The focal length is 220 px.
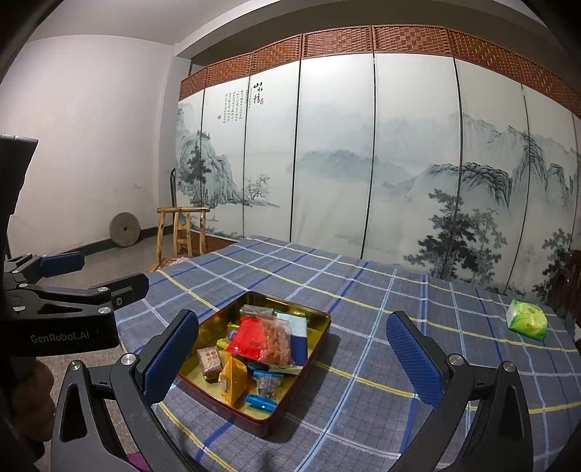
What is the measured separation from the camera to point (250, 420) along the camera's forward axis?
18.1cm

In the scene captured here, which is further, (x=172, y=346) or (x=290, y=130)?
(x=290, y=130)

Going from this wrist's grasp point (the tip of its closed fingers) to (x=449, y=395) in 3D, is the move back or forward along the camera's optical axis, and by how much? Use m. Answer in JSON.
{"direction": "back", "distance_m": 0.082}

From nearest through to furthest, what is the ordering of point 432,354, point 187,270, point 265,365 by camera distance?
point 432,354
point 265,365
point 187,270

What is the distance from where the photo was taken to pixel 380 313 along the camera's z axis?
1.516 ft

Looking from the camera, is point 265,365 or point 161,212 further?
point 161,212

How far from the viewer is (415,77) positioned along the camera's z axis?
2.720 feet

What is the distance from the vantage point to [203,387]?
0.255m

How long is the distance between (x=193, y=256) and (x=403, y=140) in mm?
1531

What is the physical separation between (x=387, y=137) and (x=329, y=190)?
478mm

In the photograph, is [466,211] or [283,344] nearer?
[283,344]

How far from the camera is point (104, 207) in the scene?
7.087 ft

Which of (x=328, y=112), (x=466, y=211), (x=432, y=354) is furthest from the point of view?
(x=328, y=112)

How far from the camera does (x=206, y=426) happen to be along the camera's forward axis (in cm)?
19.5

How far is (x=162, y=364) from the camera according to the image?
0.230ft

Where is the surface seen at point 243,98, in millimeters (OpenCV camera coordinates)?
(-387, -1165, 1466)

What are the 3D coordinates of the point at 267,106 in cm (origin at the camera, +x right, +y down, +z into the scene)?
(-17.6, -100.2, 137.4)

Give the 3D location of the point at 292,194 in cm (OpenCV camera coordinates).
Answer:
(0.3, -33.5, 144.4)

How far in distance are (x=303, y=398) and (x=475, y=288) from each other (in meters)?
0.685

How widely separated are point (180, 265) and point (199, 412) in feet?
1.669

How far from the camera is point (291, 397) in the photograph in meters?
0.241

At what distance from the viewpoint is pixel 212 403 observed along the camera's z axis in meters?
0.203

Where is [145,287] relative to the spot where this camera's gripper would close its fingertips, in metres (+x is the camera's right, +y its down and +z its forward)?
(-0.108, -0.006, 0.007)

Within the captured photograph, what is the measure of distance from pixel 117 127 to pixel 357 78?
2902 mm

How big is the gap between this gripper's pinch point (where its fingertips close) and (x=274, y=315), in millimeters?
275

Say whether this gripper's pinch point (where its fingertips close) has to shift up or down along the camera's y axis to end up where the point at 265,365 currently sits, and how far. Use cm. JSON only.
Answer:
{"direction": "down", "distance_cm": 13.7}

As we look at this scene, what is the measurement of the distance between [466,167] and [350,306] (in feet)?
3.254
